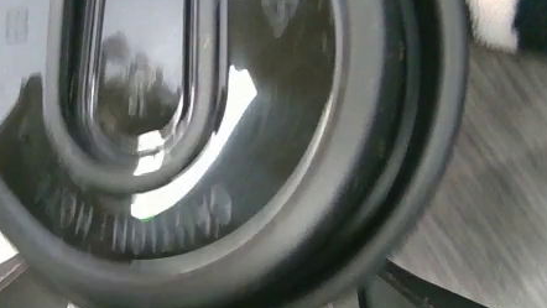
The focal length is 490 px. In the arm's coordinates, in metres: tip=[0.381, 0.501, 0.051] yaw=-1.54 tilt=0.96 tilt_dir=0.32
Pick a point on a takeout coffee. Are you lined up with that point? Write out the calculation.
Takeout coffee: at (208, 108)
Spot straight below the gripper: (225, 246)
Offset right in the picture: about 0.033 m (as if seen from straight overhead; perspective puts the point's pixel left of the landing spot)
Offset up in the picture: about 0.028 m
Picture right, in the arm's axes = (cos(yaw), sin(yaw)) = (cos(-1.54), sin(-1.54)) = (0.031, -1.000)
Picture up, in the arm's axes = (-sin(yaw), cos(yaw)) = (1.000, 0.031)
Move = offset right * picture right + offset up * picture up = 0.033 * (0.031, -1.000) + 0.028 * (1.000, 0.031) = (0.029, -0.032) m
New position = tip + move = (0.381, 0.501) + (0.029, -0.032) = (0.410, 0.469) m
Length of the move = sqrt(0.029^2 + (-0.032)^2) = 0.043 m
Lined up (within 0.02 m)? 0.043 >= 0.02, so no
